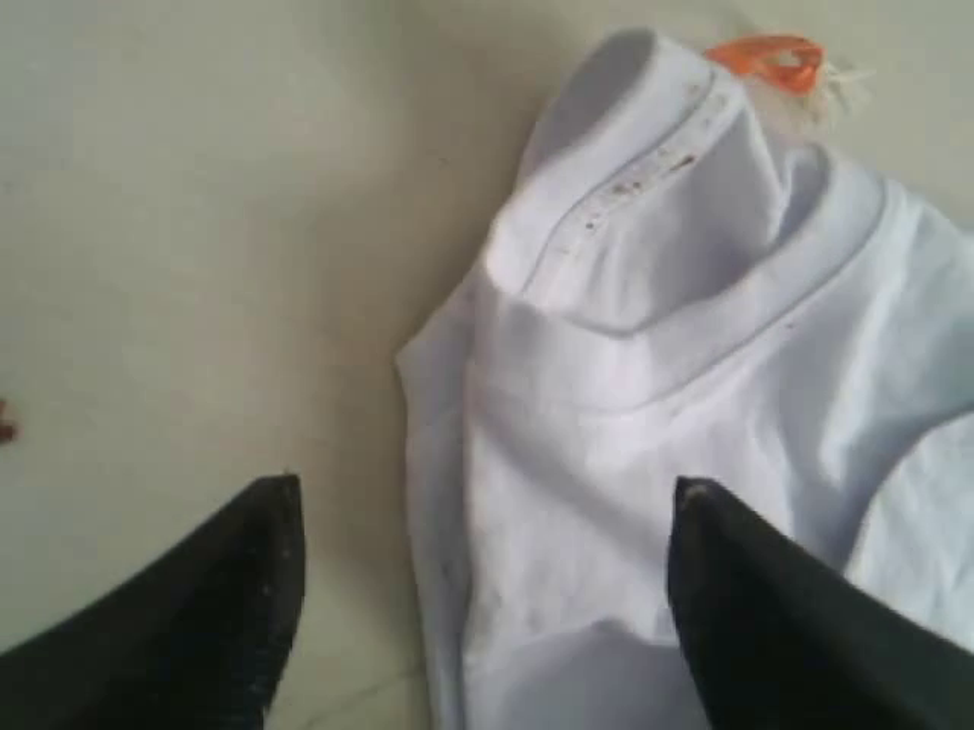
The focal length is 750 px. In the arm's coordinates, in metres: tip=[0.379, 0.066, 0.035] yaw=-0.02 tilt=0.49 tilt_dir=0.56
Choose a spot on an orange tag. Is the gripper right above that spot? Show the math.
Orange tag: pixel (767, 60)
Spot straight below the gripper: (387, 446)
Offset right in the image ≈ 0.112 m
Offset up in the image ≈ 0.098 m
Image right, in the arm's axes = (cos(yaw), sin(yaw)) = (cos(-0.02), sin(-0.02)) = (1.000, -0.020)
Image up, in the arm's axes = (-sin(yaw), cos(yaw)) = (0.020, 1.000)
Move = offset right × image right + offset up × image up = 0.112 × (1.000, -0.020) + 0.098 × (0.020, 1.000) = (0.114, 0.096) m
New position = tip + move = (0.379, 0.066) + (0.114, 0.096) = (0.493, 0.162) m
Distance to move = √(0.114² + 0.096²) = 0.149 m
Lined up (within 0.02 m)? 0.149 ≥ 0.02, so no
